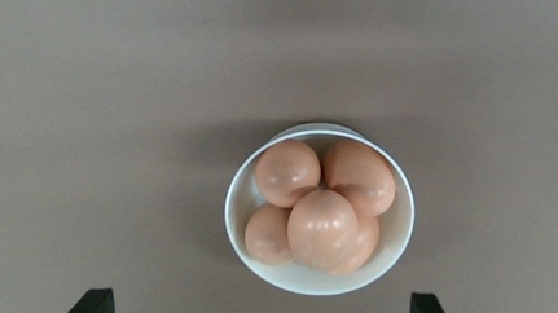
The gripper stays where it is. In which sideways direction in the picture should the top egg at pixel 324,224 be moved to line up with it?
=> left
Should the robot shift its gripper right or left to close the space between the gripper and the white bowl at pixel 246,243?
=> left
